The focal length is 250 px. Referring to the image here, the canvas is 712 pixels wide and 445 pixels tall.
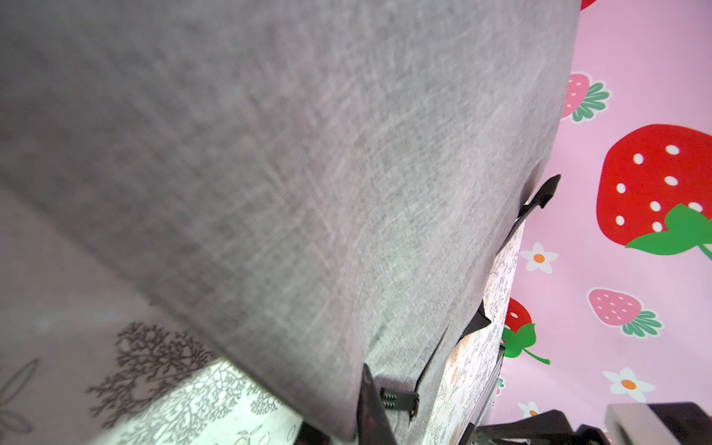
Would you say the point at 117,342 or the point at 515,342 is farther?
the point at 515,342

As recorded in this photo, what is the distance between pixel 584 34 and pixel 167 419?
652 mm

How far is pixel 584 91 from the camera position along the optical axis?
418 millimetres

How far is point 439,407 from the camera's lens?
29.8 centimetres

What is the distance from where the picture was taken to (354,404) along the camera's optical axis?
8.2cm

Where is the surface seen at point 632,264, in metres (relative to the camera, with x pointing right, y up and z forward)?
(0.487, -0.055, 0.424)

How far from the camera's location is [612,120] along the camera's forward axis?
0.404 metres

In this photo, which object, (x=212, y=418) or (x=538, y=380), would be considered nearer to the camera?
(x=212, y=418)

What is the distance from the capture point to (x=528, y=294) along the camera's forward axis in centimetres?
54.6

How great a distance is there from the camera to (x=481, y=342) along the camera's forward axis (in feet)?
1.337

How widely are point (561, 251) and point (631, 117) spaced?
0.229 m

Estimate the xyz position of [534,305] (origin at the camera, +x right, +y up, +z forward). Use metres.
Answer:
(0.409, -0.156, 0.544)

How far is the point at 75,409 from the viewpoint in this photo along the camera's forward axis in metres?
0.063

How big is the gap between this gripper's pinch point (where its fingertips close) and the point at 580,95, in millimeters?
576

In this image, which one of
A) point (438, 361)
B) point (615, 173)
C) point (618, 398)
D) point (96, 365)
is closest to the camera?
point (96, 365)

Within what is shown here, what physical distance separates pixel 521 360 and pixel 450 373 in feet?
1.403

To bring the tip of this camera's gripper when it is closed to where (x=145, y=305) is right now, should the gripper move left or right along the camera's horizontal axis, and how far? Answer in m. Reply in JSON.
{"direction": "left", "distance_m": 0.057}

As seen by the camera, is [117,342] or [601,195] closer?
[117,342]

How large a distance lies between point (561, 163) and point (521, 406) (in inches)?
21.82

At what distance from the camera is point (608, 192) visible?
425 millimetres

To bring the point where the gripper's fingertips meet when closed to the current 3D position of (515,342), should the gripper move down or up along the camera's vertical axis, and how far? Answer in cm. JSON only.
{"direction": "down", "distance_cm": 20.1}

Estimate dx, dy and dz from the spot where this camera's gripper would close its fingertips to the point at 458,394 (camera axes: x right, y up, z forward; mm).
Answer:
(161, -174, 265)

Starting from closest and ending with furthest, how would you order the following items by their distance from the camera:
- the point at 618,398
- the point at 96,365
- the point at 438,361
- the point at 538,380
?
1. the point at 96,365
2. the point at 438,361
3. the point at 618,398
4. the point at 538,380

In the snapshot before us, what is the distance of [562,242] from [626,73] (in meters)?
0.270

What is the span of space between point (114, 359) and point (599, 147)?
62.5 cm

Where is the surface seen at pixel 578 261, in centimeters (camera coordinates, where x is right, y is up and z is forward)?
(44.1, -5.7, 47.3)

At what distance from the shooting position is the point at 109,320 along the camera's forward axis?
0.212 ft
